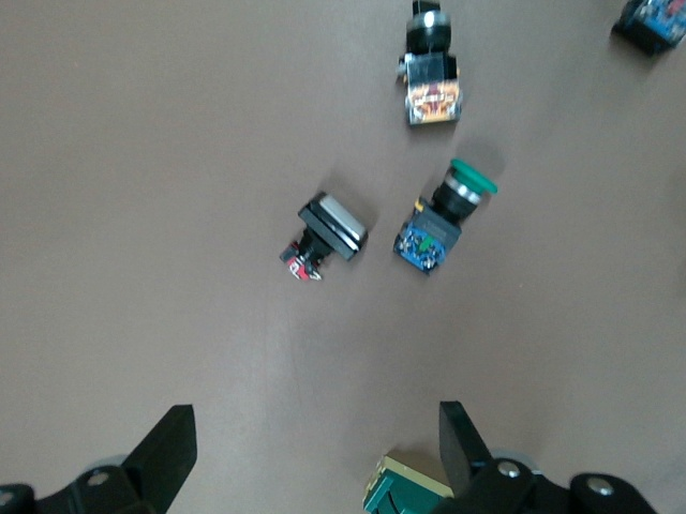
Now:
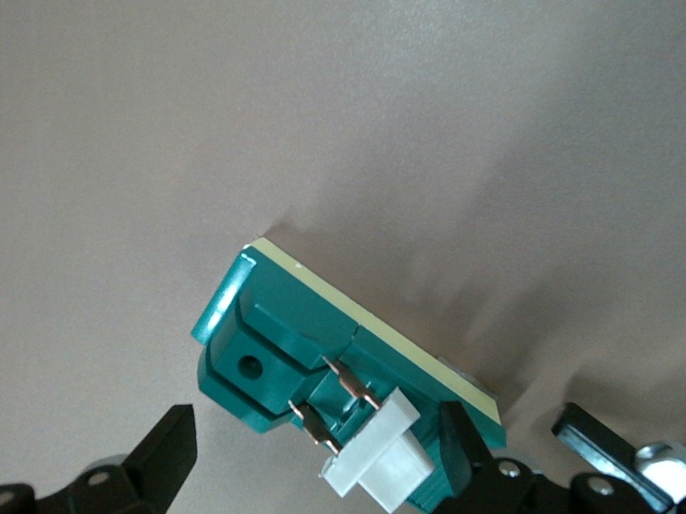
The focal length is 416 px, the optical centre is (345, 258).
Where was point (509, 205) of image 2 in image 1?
[495, 435]
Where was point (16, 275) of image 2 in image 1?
[252, 479]
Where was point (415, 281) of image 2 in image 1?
hidden
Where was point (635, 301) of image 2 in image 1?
[553, 467]
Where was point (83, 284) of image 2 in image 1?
[290, 480]
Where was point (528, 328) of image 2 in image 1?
hidden
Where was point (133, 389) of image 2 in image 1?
out of view
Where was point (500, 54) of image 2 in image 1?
[483, 382]
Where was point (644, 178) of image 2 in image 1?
[548, 422]
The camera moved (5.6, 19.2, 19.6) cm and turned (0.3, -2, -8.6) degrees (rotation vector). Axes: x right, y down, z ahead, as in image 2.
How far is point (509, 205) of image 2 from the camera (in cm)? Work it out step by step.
Match in image 1: (495, 435)
Lens distortion: small
Corrected for the turn = (495, 435) rotated by (-0.3, 2, 8.6) degrees = (483, 462)
Shift in y = 462 − 205 = 257 px
Pixels from centre = 462 − 258 = 204 px
Depth = (focal length × move down − pixels from centre × move ahead) / shift = (416 × 19.2 − 204 × 19.6) / 257 = (7987.2 − 3998.4) / 257 = 3988.8 / 257 = 15.5 cm
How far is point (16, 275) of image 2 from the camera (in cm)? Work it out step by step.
Match in image 1: (252, 479)
Lens distortion: small
Corrected for the turn = (252, 479) rotated by (-0.3, 2, 8.6) degrees = (235, 465)
Shift in x = 235 − 16 = 219 px
Pixels from centre = 235 − 345 = -110 px
Depth = (focal length × move right − pixels from centre × move ahead) / shift = (416 × 5.6 − (-110) × 19.6) / 219 = (2329.6 − (-2156)) / 219 = 4485.6 / 219 = 20.5 cm
